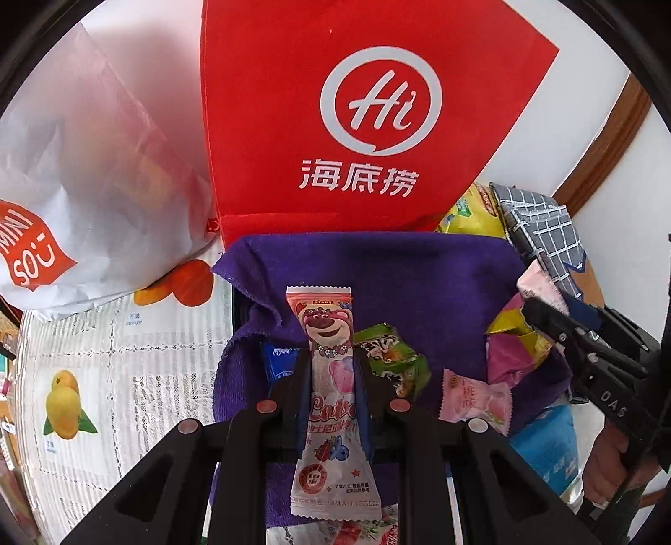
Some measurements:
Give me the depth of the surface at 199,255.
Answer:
~223 mm
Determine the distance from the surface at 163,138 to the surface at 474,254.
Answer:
~335 mm
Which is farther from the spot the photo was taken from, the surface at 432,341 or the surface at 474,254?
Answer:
The surface at 474,254
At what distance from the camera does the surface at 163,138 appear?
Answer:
~143 mm
